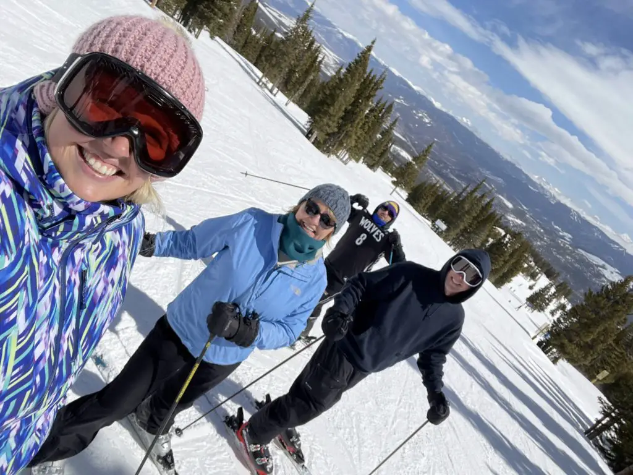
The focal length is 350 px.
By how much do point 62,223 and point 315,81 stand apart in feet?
211

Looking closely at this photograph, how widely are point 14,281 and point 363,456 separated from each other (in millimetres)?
4500

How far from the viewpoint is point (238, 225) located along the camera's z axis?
229cm

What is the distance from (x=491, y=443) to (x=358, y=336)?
5.67 metres

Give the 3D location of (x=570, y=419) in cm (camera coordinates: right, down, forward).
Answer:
(983, 701, 1370)

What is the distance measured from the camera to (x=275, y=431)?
3.17 metres

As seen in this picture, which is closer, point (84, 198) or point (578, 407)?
point (84, 198)

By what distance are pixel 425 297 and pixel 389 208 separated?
2593mm

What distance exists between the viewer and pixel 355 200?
554 centimetres

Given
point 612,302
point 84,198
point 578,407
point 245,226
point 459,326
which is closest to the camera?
point 84,198

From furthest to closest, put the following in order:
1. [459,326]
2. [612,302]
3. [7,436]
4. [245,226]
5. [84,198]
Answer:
[612,302], [459,326], [245,226], [7,436], [84,198]

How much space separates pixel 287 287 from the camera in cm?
238

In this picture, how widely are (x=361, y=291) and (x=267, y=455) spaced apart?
1733 millimetres

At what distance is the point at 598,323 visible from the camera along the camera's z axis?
27312 millimetres

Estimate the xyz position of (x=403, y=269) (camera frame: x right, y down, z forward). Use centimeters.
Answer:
(79, 29, 322)

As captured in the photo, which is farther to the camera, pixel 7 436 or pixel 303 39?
pixel 303 39

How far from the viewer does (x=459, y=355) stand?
10.1 metres

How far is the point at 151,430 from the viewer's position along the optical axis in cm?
272

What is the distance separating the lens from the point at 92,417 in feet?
7.13

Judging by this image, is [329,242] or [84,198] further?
[329,242]

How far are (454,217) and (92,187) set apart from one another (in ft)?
196

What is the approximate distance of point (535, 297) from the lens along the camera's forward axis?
62.8 m

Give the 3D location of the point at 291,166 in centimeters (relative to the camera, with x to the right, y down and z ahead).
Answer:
(-103, -294, 1457)
